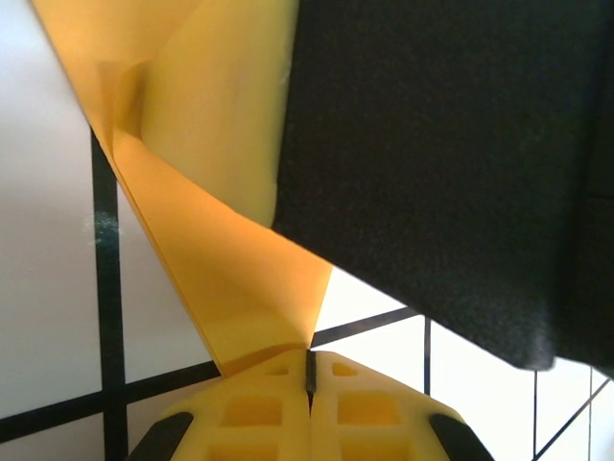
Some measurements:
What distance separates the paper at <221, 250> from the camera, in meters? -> About 0.081 m
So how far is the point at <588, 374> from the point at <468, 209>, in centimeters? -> About 30.3 cm
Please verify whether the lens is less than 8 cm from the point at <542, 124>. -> Yes
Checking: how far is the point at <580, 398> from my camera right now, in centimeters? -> About 24.9 cm
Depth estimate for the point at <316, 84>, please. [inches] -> About 1.5 in
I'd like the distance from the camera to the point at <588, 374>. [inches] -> About 10.2 in
